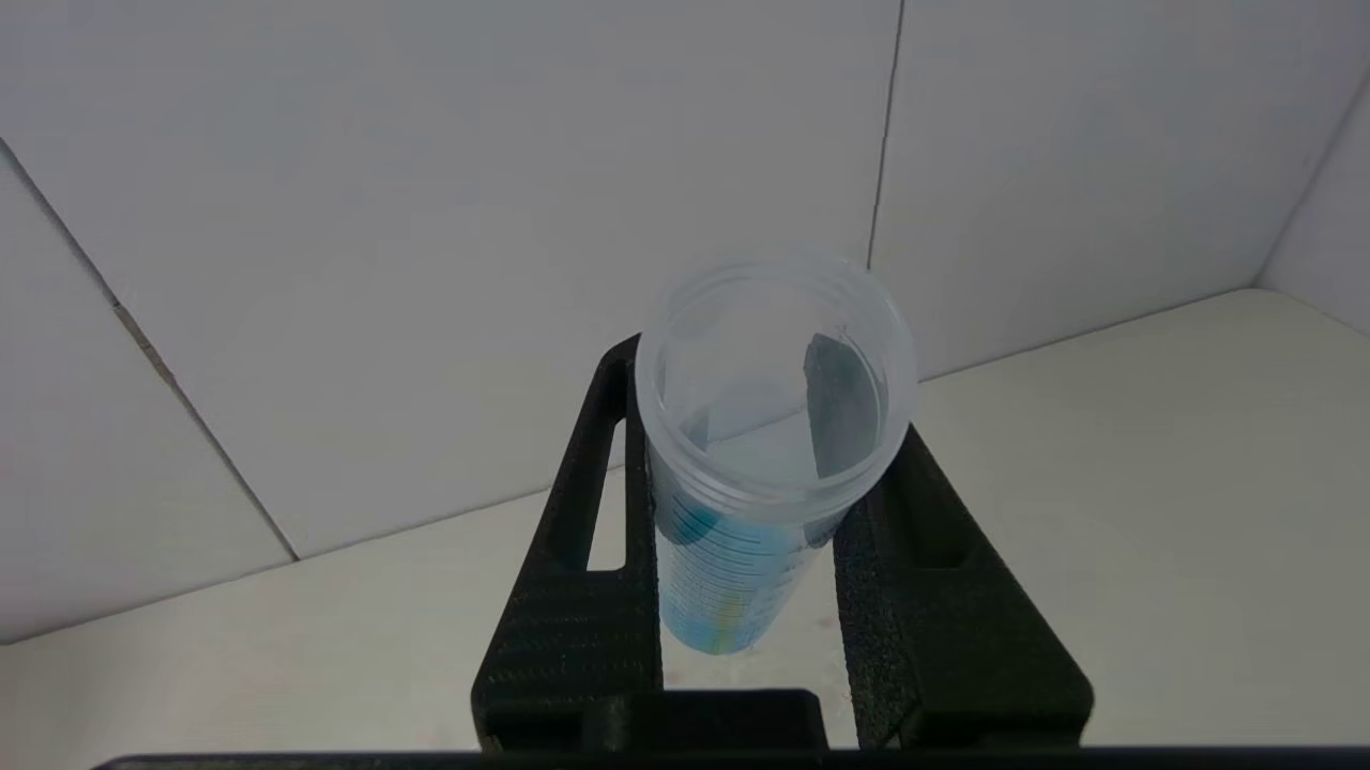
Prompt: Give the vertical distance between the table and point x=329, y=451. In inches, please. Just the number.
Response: 3.3

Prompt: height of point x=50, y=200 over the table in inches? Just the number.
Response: 10.0

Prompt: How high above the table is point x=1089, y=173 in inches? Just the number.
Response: 6.1

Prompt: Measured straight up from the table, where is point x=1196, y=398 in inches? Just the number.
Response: 0.0

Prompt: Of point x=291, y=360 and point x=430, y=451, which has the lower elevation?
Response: point x=430, y=451

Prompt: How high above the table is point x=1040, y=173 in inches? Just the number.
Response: 6.5

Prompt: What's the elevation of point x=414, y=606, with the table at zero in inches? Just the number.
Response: 0.0

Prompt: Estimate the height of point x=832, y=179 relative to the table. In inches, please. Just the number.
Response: 7.5

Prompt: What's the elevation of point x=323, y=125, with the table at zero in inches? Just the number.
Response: 10.5

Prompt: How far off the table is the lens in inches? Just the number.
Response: 14.5

